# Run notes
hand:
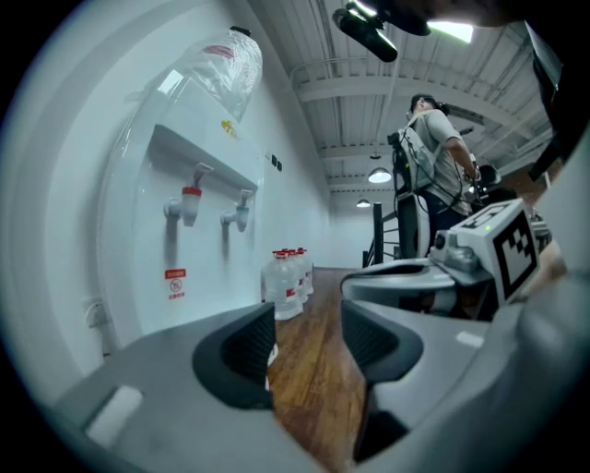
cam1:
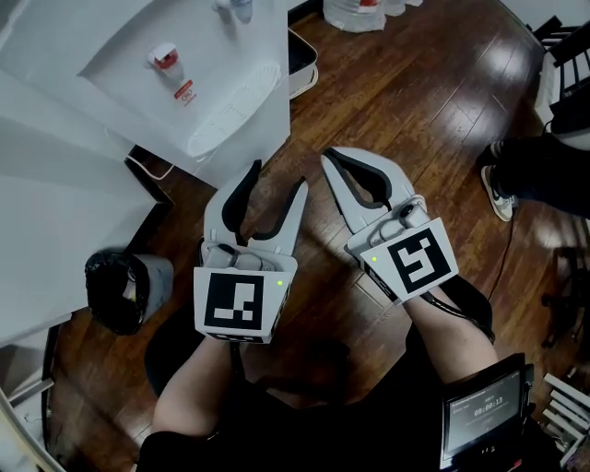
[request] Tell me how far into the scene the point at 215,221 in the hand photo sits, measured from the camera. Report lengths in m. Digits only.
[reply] 0.225
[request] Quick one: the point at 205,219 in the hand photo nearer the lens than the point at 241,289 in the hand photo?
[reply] yes
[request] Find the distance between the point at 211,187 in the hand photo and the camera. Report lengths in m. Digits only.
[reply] 0.210
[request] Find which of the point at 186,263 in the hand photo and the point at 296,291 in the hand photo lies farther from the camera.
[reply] point at 296,291 in the hand photo
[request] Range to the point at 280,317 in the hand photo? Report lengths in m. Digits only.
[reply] 0.921
